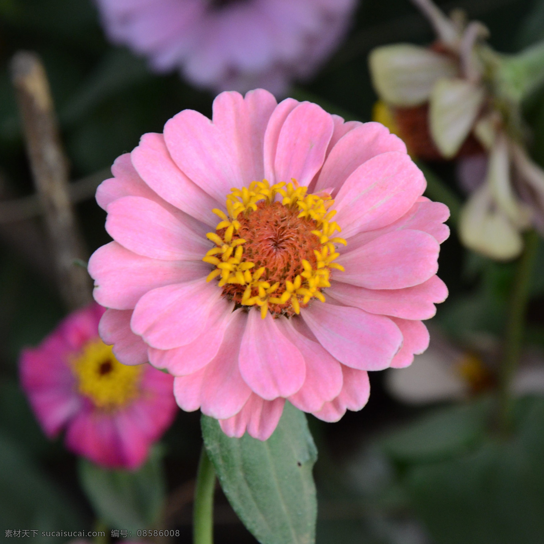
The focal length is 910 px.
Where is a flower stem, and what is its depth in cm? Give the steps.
Pixel: (515, 327)
Edge pixels: (502, 429), (531, 230)
Apparent size = √((531 − 502)² + (429 − 230)²) = 201 px
Physical size ≈ 5.8 cm
Distance = focal length × physical size / apparent size = 910 × 5.8 / 201 = 26.3 cm
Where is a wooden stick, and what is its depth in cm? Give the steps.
Pixel: (50, 175)
Edge pixels: (24, 51), (78, 305)
Apparent size = √((78 − 24)² + (305 − 51)²) = 260 px
Physical size ≈ 7.4 cm
Distance = focal length × physical size / apparent size = 910 × 7.4 / 260 = 25.9 cm
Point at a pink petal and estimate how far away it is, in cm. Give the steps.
Pixel: (394, 298)
Edge pixels: (327, 294), (445, 299)
Apparent size = √((445 − 327)² + (299 − 294)²) = 118 px
Physical size ≈ 2.2 cm
Distance = focal length × physical size / apparent size = 910 × 2.2 / 118 = 17.0 cm
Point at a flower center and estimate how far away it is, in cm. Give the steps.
Pixel: (274, 247)
Edge pixels: (247, 305), (303, 187)
Apparent size = √((303 − 247)² + (305 − 187)²) = 131 px
Physical size ≈ 2.6 cm
Distance = focal length × physical size / apparent size = 910 × 2.6 / 131 = 18.1 cm
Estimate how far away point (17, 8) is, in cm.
31.8
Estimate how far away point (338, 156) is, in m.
0.175
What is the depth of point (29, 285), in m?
0.344
